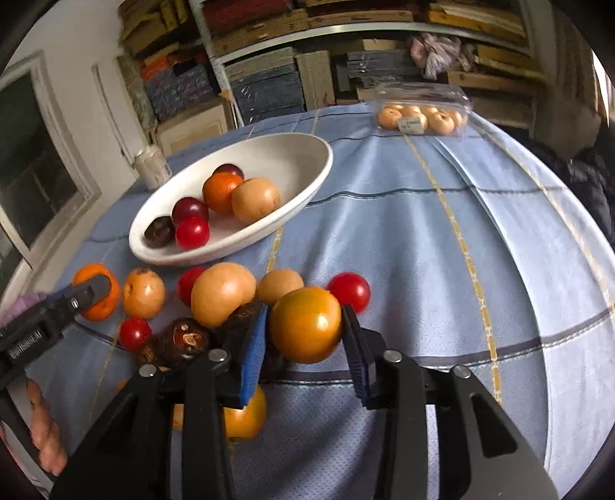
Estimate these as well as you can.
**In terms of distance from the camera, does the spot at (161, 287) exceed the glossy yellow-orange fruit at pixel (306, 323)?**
Yep.

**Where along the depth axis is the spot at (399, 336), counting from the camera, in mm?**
Around 122 millimetres.

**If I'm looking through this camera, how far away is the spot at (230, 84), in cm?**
Around 105.7 centimetres.

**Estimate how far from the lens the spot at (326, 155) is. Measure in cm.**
Around 22.5 centimetres.

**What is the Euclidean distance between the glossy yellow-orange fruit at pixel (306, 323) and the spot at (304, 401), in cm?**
Around 5.0 centimetres.

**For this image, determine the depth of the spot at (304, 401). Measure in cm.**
Around 11.1 centimetres.

